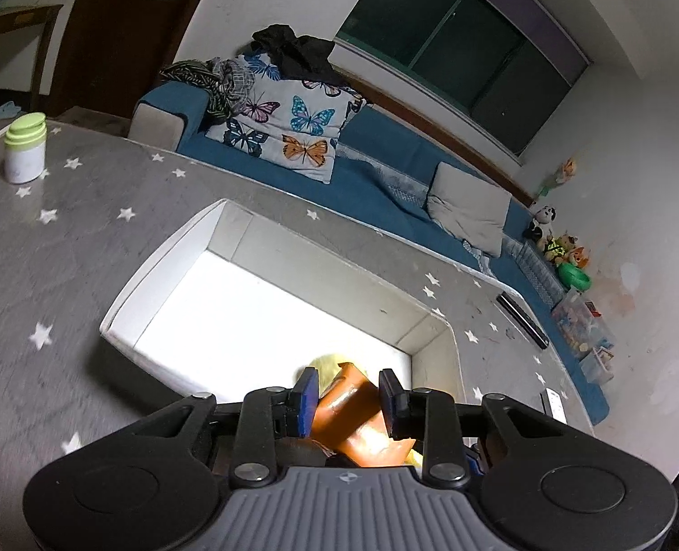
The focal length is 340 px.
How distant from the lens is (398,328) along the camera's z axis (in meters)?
0.367

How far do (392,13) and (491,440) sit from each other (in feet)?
8.875

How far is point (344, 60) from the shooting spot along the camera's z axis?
1944mm

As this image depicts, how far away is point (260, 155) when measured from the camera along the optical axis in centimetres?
136.6

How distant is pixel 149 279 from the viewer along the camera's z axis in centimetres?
20.8

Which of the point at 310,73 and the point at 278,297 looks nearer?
the point at 278,297

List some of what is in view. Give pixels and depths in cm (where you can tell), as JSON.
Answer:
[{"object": "green lid", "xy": [25, 142]}, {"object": "white cardboard box", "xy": [267, 253], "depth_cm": 33.3}, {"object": "yellow plush toy", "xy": [323, 366]}, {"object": "butterfly cushion", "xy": [294, 127], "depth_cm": 140.5}, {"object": "grey star-patterned table", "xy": [55, 249]}]

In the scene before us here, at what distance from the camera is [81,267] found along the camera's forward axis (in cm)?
24.5

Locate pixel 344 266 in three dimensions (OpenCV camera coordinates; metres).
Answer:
(0.005, -0.008, 0.333)

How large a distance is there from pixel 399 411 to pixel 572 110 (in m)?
3.347

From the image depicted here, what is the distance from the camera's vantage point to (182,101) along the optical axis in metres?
0.979

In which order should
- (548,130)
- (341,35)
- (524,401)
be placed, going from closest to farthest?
(524,401), (341,35), (548,130)

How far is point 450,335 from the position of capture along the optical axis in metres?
0.345

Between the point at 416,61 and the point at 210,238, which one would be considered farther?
the point at 416,61

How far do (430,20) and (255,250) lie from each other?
2629mm

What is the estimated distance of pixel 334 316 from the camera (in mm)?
367

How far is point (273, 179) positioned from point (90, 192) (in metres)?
1.015

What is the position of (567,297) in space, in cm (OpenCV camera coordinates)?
(143.7, 12.2, 176.3)
